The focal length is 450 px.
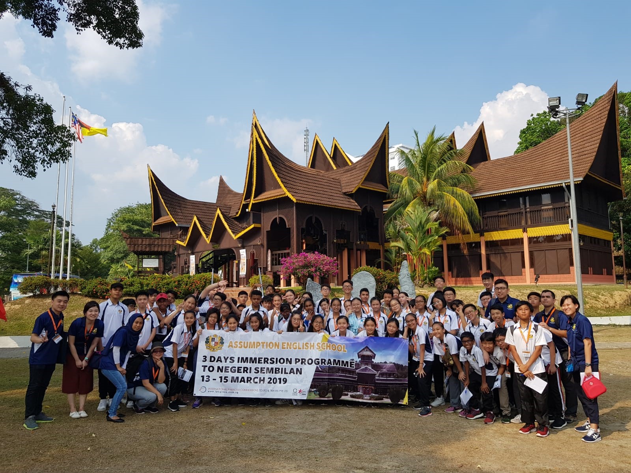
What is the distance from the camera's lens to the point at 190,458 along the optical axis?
472 centimetres

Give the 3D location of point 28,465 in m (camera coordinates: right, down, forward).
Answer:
(-2.88, 2.30, 4.56)

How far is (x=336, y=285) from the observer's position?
79.7 ft

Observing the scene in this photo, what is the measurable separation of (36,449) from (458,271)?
88.0 ft

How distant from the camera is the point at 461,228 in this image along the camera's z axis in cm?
2672

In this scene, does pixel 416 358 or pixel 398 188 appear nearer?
pixel 416 358

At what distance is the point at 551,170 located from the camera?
2569 centimetres

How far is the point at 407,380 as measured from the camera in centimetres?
686

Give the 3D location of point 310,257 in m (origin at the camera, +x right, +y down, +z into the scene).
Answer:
(-0.22, 0.94, 19.92)

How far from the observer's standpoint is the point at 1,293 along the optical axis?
1681 inches

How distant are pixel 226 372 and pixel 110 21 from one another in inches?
333

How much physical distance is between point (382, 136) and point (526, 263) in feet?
36.1

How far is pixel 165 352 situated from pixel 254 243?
1933 centimetres

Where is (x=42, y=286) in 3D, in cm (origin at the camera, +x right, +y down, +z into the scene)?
(-1333, 245, 2220)

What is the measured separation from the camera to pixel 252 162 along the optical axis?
24.2m

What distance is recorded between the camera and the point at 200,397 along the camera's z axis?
7215mm

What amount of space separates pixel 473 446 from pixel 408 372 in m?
1.97

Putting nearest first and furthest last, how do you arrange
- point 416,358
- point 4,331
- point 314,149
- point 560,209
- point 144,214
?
point 416,358, point 4,331, point 560,209, point 314,149, point 144,214

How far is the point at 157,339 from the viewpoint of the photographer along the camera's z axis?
23.0 feet

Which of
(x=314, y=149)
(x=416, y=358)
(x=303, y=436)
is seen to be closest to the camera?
(x=303, y=436)

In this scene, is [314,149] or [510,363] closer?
[510,363]

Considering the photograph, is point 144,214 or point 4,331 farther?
point 144,214

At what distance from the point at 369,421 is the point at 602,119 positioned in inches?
1045
